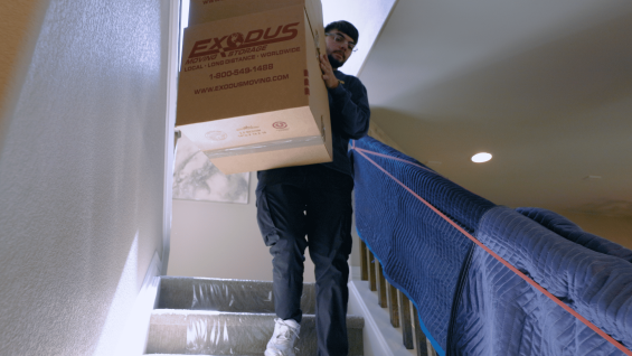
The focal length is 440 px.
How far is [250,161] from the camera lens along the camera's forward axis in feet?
4.02

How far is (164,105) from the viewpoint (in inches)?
70.4

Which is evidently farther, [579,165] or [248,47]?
[579,165]

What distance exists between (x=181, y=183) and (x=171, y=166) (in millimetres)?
1453

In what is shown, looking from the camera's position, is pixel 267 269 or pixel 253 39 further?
pixel 267 269

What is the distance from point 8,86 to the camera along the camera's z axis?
483 millimetres

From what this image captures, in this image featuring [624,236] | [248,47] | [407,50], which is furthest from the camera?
[624,236]

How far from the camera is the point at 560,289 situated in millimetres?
557

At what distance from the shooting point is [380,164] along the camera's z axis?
1.55m

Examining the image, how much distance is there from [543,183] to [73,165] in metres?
4.08

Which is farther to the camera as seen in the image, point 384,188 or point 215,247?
point 215,247

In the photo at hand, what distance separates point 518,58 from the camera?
85.2 inches

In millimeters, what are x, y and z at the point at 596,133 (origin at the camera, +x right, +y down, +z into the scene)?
(1844, -294, 2912)

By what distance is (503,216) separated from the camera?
2.30 ft

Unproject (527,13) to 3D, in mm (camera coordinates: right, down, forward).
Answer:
(906, -705, 1865)

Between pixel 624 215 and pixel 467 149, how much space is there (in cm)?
287

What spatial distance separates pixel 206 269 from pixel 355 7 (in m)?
2.13

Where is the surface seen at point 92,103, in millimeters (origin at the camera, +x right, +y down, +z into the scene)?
(-428, -142, 814)

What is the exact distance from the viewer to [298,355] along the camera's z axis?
61.2 inches

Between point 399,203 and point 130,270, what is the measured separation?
2.71 ft

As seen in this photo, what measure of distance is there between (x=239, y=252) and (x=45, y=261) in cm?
281

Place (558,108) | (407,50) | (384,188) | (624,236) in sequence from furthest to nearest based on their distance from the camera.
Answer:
(624,236)
(558,108)
(407,50)
(384,188)

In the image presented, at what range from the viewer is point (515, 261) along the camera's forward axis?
0.65 m
